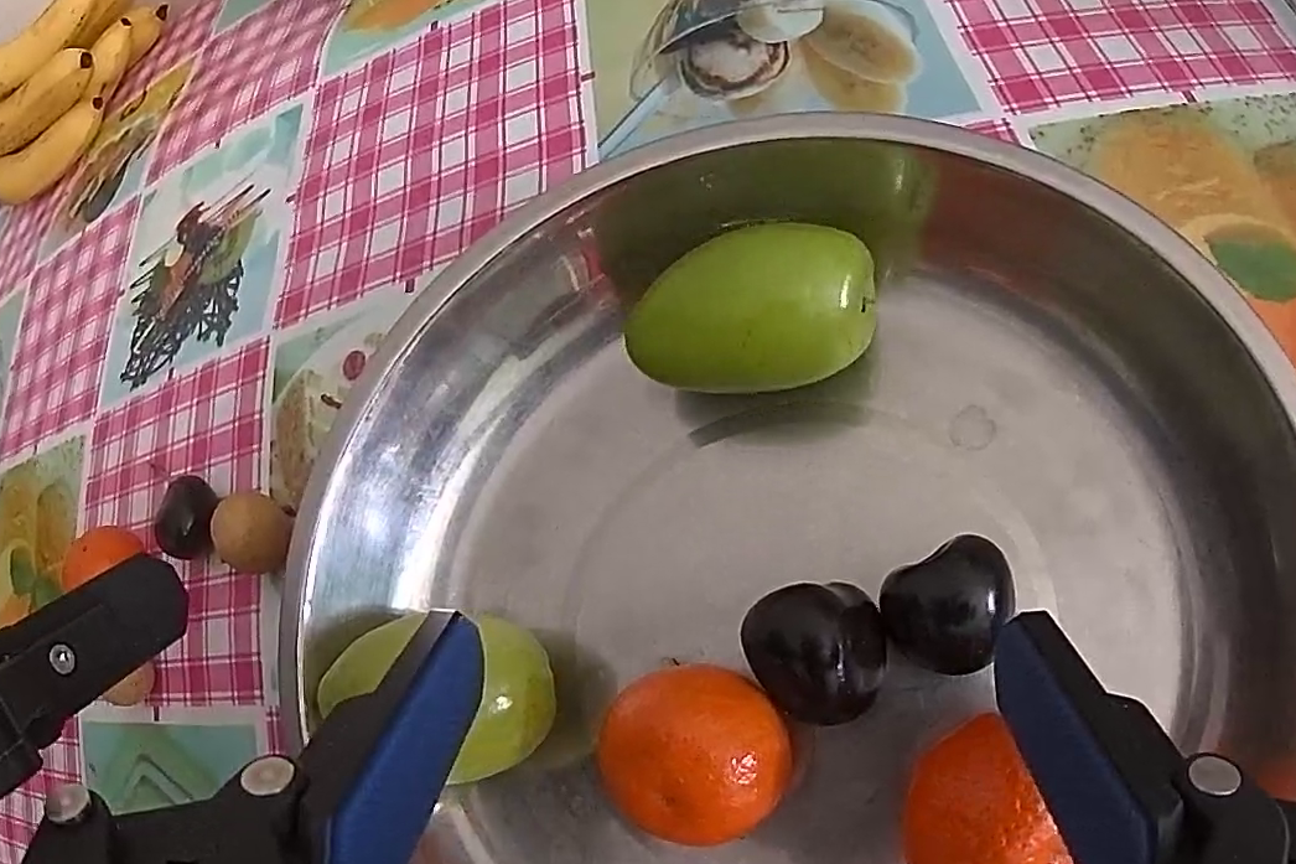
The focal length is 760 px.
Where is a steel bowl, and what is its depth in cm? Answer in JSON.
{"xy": [1071, 391], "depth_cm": 16.3}
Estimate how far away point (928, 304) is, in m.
0.178
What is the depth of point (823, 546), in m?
0.168
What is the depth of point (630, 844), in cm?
15.3
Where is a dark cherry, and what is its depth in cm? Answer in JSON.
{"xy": [815, 648], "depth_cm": 13.5}
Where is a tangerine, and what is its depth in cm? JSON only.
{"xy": [691, 755], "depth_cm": 12.7}
